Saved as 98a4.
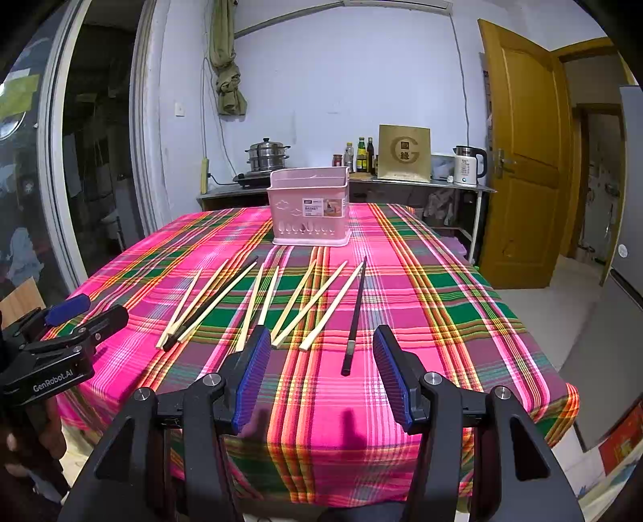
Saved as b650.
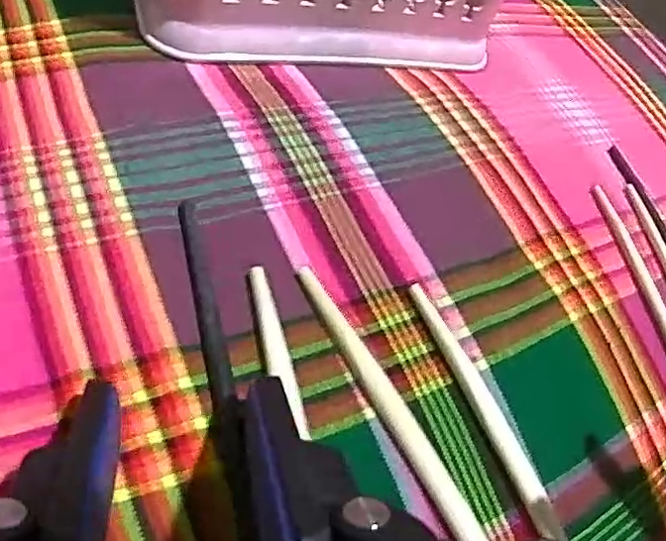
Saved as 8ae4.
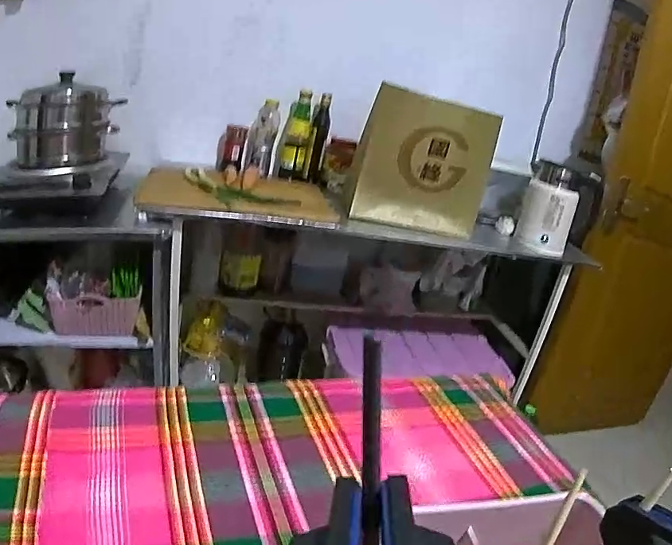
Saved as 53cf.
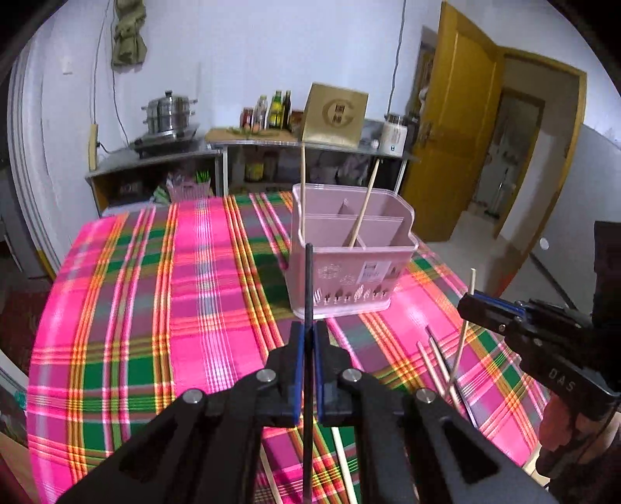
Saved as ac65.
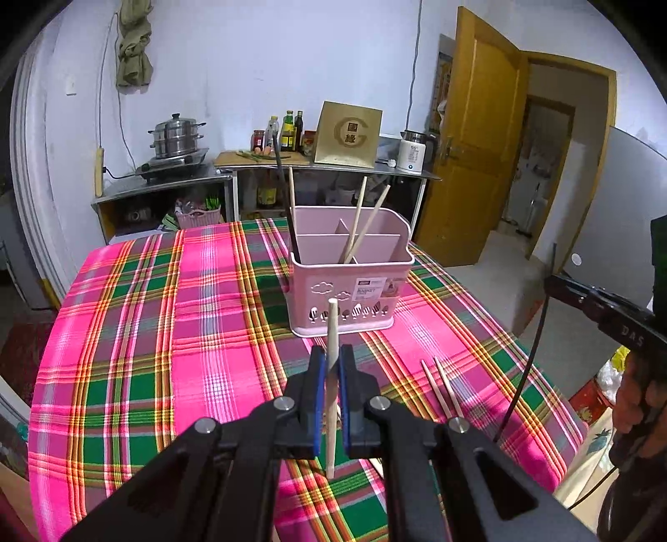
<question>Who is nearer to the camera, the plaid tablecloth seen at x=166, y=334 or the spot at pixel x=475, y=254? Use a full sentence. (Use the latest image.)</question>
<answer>Of the plaid tablecloth seen at x=166, y=334 and the spot at pixel x=475, y=254, nearest the camera position is the plaid tablecloth seen at x=166, y=334.</answer>
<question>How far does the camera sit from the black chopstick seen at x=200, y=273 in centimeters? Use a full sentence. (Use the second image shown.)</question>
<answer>The black chopstick seen at x=200, y=273 sits 14.7 cm from the camera.</answer>
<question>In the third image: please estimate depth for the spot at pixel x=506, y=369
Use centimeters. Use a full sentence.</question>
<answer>From the lens, the spot at pixel x=506, y=369 is about 140.4 cm away.</answer>
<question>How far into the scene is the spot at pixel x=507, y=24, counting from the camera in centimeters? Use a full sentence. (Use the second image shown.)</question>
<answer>Judging by eye, the spot at pixel x=507, y=24 is 28.1 cm from the camera.</answer>
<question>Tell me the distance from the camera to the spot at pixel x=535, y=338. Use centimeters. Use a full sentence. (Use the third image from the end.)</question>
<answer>The picture puts the spot at pixel x=535, y=338 at a depth of 134.1 cm.</answer>
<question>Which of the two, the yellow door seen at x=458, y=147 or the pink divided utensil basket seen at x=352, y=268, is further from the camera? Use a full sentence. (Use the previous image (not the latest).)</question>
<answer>Of the pair the yellow door seen at x=458, y=147 and the pink divided utensil basket seen at x=352, y=268, the one farther out is the yellow door.</answer>
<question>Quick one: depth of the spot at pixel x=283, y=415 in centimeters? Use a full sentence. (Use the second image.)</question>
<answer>Relative to the camera, the spot at pixel x=283, y=415 sits at a depth of 10.8 cm.</answer>
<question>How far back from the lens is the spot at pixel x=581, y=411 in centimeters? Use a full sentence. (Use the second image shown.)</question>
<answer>The camera's distance to the spot at pixel x=581, y=411 comes out to 16.2 cm.</answer>
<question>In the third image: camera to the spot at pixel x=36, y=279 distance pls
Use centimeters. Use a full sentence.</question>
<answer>The spot at pixel x=36, y=279 lies at roughly 102.0 cm from the camera.</answer>
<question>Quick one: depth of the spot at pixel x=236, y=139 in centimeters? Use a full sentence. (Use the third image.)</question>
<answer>In camera coordinates, the spot at pixel x=236, y=139 has a depth of 134.2 cm.</answer>
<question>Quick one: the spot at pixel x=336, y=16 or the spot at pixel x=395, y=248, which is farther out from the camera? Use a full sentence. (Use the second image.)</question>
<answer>In terms of distance to the camera, between the spot at pixel x=395, y=248 and the spot at pixel x=336, y=16 the larger belongs to the spot at pixel x=336, y=16.</answer>
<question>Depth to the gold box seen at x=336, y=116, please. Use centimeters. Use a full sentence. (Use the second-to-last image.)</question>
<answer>Looking through the camera, the gold box seen at x=336, y=116 is about 97.9 cm away.</answer>
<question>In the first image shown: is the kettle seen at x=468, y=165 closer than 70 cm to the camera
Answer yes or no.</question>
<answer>no</answer>
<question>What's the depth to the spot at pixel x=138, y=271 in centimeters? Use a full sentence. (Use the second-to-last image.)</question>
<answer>The picture puts the spot at pixel x=138, y=271 at a depth of 31.6 cm.</answer>
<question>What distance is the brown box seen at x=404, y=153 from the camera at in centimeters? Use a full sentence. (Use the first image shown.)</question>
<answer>Relative to the camera, the brown box seen at x=404, y=153 sits at a depth of 116.5 cm.</answer>
